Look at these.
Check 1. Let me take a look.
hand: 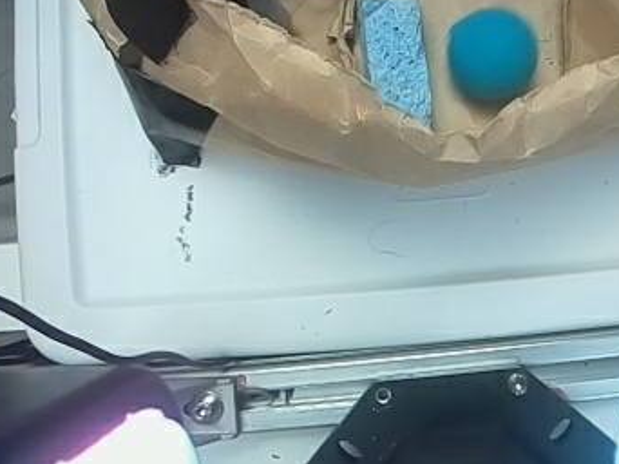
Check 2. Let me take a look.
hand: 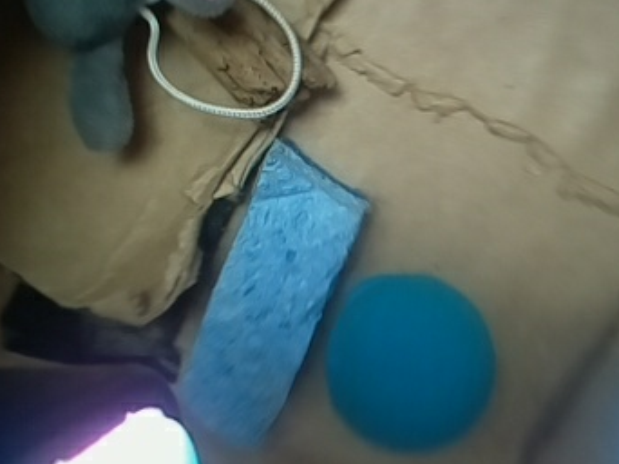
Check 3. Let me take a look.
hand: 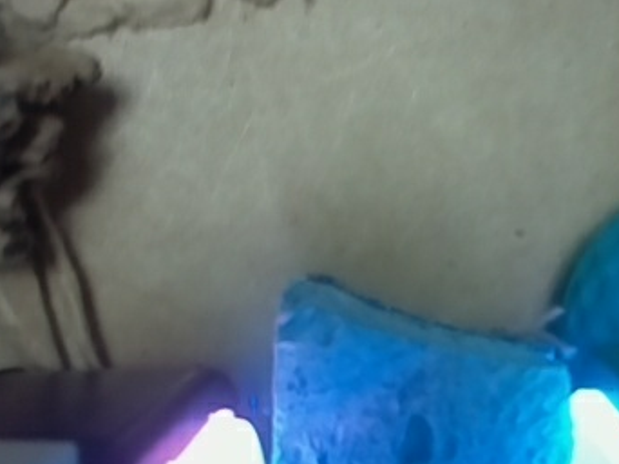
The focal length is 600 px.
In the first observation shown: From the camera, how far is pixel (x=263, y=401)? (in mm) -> Its depth is about 287 mm.
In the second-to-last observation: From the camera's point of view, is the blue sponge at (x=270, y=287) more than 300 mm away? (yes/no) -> No.
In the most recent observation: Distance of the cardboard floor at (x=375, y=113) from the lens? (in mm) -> Around 72 mm.
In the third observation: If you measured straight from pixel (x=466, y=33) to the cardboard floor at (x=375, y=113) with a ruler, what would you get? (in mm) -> It's about 16 mm.
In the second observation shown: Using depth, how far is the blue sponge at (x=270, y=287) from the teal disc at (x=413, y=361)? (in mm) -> Approximately 47 mm.
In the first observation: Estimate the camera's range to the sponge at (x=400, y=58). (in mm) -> It's roughly 259 mm from the lens.
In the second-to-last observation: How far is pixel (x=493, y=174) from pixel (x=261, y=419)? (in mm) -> The distance is about 84 mm.
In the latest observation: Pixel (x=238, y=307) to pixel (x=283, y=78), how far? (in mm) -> 27 mm
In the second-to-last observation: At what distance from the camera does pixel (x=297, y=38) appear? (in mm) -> The depth is 145 mm.
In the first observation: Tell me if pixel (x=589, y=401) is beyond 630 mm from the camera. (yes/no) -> No.
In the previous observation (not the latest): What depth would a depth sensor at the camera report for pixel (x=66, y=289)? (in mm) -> 167 mm from the camera.
